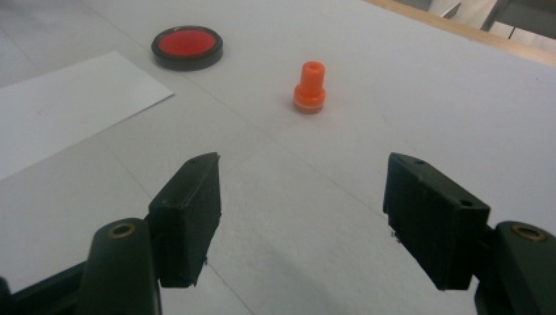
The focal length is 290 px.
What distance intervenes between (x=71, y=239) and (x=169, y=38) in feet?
0.691

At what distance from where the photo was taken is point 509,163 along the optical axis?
21.1 cm

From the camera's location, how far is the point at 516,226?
65 mm

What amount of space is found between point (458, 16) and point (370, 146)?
2251 mm

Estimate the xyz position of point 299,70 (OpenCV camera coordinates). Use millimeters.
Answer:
(22, -85, 280)

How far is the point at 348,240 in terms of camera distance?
165 mm

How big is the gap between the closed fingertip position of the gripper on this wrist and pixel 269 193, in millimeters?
75

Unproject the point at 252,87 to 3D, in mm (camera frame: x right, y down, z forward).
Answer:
(-23, -63, 258)

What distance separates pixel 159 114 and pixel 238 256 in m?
0.136

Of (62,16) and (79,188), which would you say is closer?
(79,188)

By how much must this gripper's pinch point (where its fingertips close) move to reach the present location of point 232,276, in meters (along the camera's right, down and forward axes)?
(-0.032, 0.056, 0.037)

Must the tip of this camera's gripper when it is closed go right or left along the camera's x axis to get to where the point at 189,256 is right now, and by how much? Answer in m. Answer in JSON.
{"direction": "left", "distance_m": 0.031}

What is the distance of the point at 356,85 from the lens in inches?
10.52

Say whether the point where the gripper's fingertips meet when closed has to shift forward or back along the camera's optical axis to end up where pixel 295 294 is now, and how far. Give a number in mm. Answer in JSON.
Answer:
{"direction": "forward", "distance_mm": 32}

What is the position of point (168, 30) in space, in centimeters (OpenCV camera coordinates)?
(-11.4, -13.2, 29.6)

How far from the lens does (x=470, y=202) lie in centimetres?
6.8

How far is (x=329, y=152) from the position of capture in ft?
0.688

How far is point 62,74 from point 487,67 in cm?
42.3

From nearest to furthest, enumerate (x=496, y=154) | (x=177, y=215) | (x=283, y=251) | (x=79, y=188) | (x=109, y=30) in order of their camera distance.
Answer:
(x=177, y=215)
(x=283, y=251)
(x=79, y=188)
(x=496, y=154)
(x=109, y=30)

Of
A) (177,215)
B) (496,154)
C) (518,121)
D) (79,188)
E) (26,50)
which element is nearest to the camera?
(177,215)

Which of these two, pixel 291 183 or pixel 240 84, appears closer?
pixel 291 183

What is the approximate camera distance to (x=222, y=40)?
290 millimetres

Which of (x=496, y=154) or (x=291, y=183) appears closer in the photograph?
(x=291, y=183)

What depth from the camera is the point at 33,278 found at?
0.143 meters

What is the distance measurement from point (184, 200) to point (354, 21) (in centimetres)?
36.6

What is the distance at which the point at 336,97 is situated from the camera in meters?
0.254
